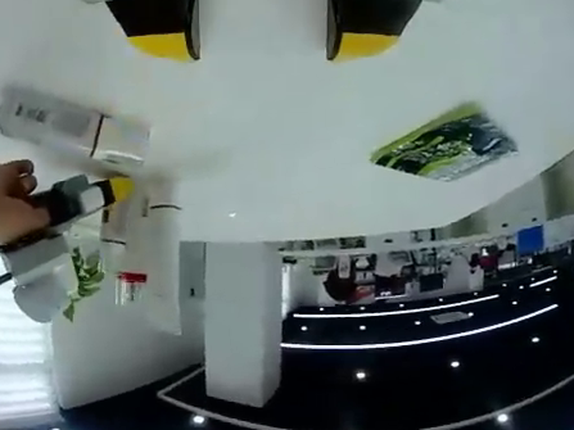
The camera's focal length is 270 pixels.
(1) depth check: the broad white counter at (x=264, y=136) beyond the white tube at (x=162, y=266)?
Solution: no
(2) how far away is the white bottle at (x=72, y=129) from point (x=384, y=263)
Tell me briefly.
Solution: Estimated: 3522 millimetres.
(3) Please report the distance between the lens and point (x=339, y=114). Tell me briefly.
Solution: About 169 millimetres.
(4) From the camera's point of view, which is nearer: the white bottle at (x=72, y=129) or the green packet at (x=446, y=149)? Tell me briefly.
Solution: Going with the white bottle.
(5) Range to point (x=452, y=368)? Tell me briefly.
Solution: That's 2971 millimetres.
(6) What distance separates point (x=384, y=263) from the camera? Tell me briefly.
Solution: It's 3294 millimetres away.
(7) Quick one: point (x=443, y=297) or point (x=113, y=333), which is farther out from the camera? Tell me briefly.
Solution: Point (x=443, y=297) is deeper.
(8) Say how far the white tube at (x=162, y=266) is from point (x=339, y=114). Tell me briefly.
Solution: 255 millimetres
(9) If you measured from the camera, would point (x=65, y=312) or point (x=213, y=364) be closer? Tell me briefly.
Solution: It looks like point (x=65, y=312) is nearer.
